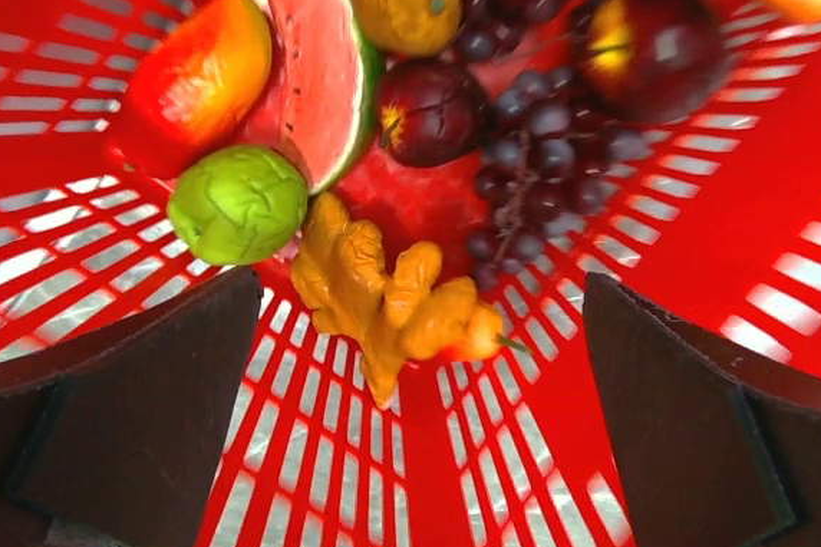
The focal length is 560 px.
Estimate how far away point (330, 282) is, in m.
0.339
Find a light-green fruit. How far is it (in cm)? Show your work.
Location: (238, 204)
Opposite edges: (185, 241), (295, 168)
Size in the image = √((295 − 185)² + (241 − 168)²) = 132 px
Actual size ≈ 7.0 cm
Depth = focal length × actual size ÷ size in the image = 560 × 7.0 ÷ 132 = 29.7 cm
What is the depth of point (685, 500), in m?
0.086
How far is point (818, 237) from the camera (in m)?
0.203
